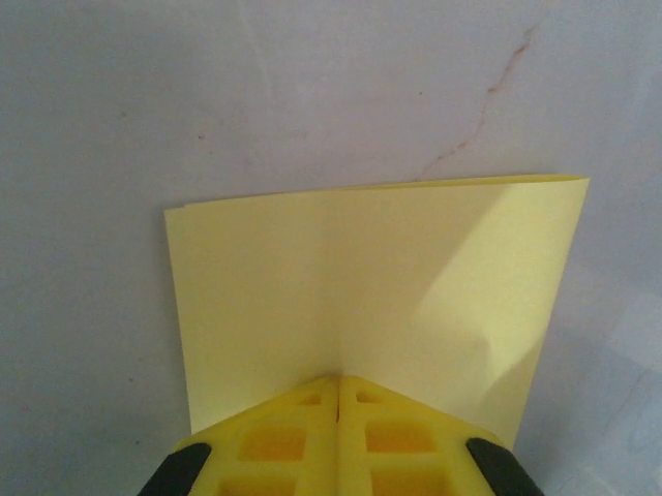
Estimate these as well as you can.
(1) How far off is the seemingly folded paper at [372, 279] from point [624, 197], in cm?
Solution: 9 centimeters
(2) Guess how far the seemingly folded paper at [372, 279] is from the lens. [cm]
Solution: 9 centimeters
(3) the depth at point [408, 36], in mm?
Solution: 73 millimeters
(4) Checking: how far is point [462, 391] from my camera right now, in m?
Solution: 0.11 meters
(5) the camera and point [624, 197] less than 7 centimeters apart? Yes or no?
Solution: no
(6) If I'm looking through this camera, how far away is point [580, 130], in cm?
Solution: 11 centimeters
